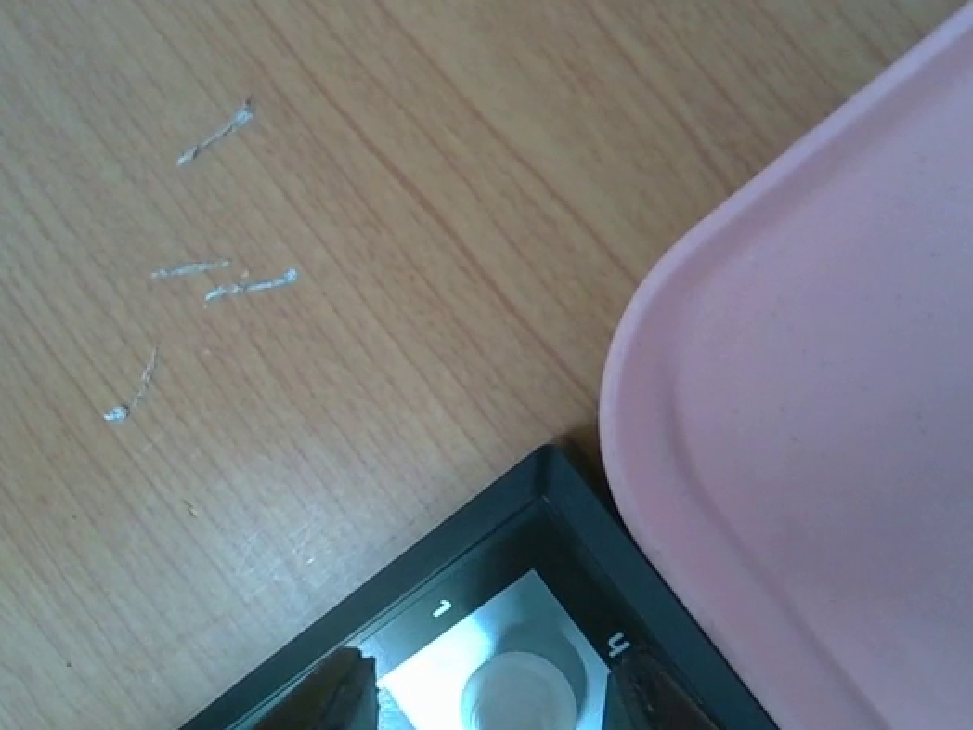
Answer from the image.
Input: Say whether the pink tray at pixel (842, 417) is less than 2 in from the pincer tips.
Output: No
